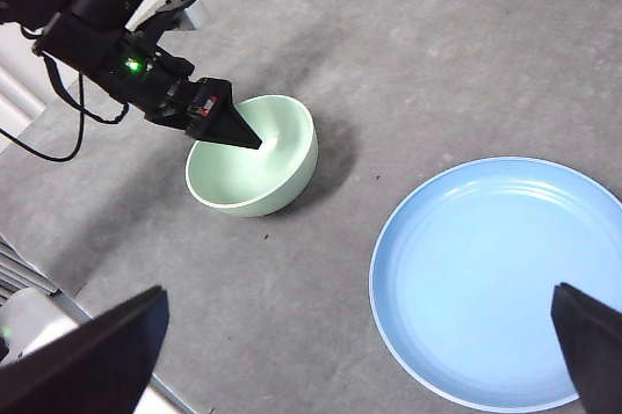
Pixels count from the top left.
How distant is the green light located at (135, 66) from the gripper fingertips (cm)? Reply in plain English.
Distance is 38.0 cm.
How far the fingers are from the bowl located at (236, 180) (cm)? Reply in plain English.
About 43.9 cm straight-line.
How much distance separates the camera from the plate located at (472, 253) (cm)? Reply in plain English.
Roughly 41.7 cm.
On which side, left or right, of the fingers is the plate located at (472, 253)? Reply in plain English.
Hmm, right.
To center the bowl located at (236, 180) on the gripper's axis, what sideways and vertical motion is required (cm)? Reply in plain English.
Move the gripper 12.8 cm left and 12.8 cm down.
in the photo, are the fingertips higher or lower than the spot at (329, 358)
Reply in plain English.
In the photo, the fingertips appear higher than the spot at (329, 358).
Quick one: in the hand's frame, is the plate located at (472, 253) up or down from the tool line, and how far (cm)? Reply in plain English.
Shift 13.6 cm down.
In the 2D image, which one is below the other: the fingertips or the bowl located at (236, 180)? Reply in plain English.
In the 2D image, the fingertips are below the bowl located at (236, 180).
